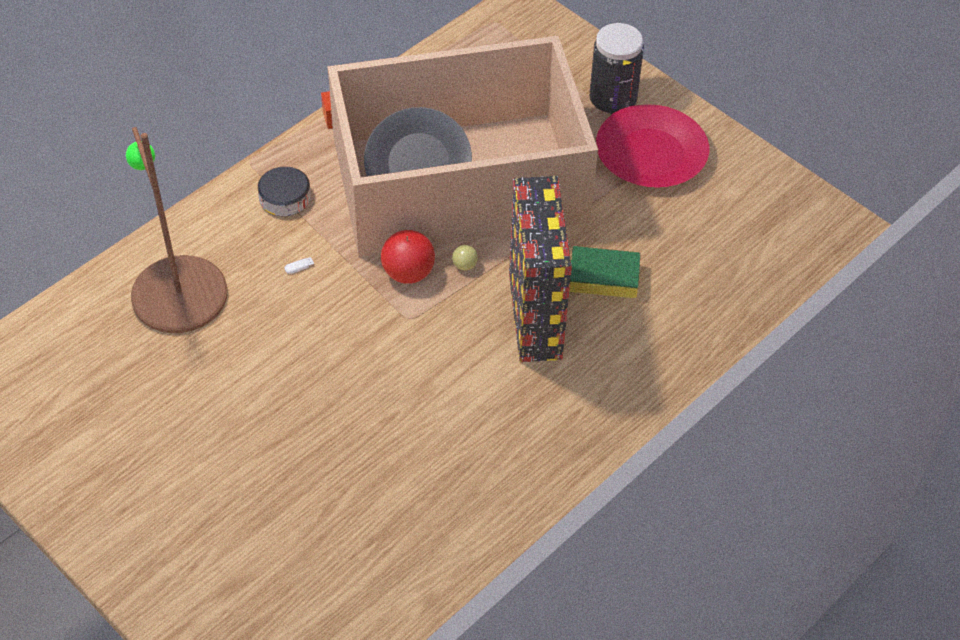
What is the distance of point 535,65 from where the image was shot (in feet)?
8.53

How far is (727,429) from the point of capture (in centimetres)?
178.8

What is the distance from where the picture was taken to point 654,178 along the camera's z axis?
2606 mm

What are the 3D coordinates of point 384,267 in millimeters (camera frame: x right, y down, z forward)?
(-148, -81, 2444)

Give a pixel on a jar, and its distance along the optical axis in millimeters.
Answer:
[616,67], 2613 millimeters

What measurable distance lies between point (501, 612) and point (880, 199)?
7.675 ft

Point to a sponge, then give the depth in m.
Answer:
[605, 272], 2.455 m

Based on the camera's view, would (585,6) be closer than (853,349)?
No

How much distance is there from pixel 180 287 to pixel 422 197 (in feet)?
1.31

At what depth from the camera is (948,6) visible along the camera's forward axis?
4066 mm

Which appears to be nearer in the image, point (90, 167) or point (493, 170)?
point (493, 170)

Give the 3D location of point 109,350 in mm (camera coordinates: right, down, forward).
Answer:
(-562, 46, 2391)

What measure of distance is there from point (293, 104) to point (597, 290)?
5.169ft

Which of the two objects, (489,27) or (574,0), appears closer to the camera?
(489,27)

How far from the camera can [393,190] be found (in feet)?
7.87

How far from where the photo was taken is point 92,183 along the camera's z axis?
3656 mm

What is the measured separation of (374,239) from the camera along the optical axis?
2.48 meters

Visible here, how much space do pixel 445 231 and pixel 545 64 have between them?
34.1cm

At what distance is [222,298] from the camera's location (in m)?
2.44
